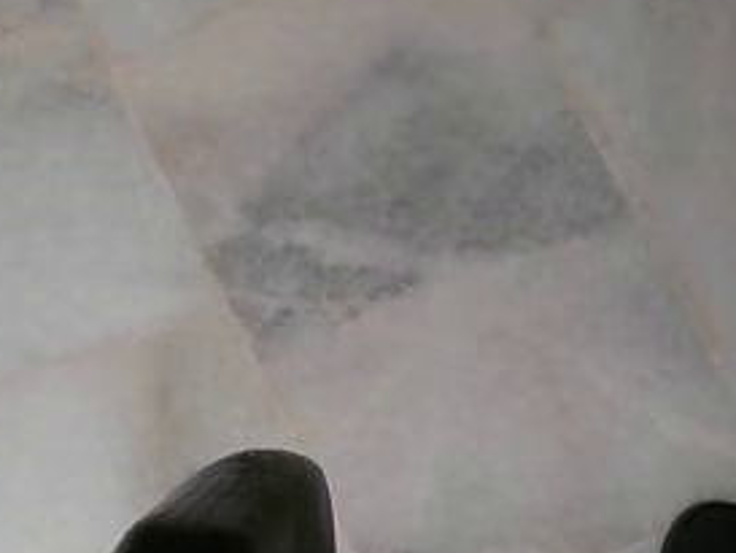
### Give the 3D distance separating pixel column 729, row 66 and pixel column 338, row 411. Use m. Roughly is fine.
0.33 metres

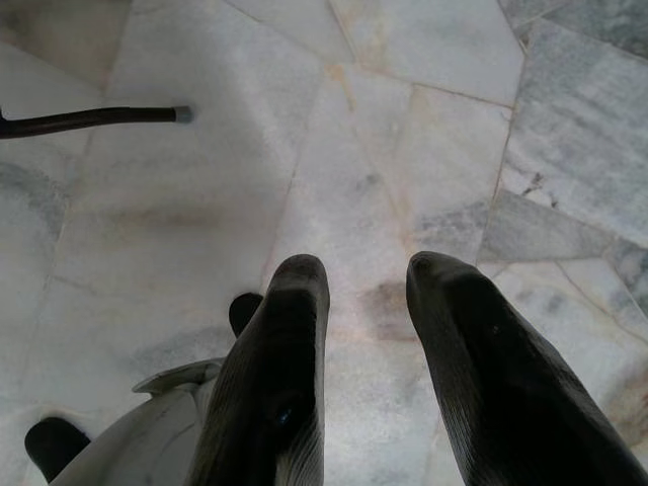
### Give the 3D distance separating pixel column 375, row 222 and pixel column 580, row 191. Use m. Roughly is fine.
0.36 metres

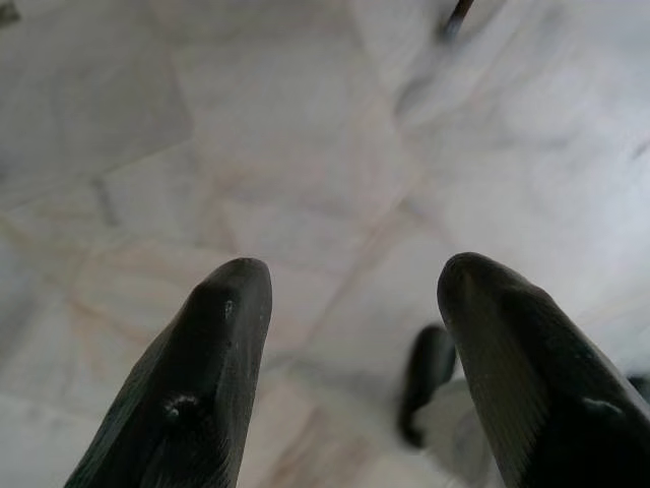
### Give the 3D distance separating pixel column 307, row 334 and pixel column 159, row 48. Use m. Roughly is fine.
0.68 metres

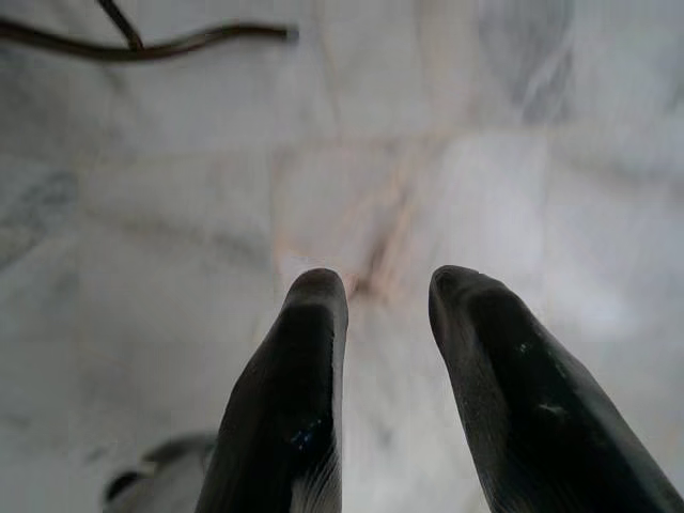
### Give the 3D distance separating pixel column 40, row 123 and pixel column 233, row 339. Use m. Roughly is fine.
0.61 metres

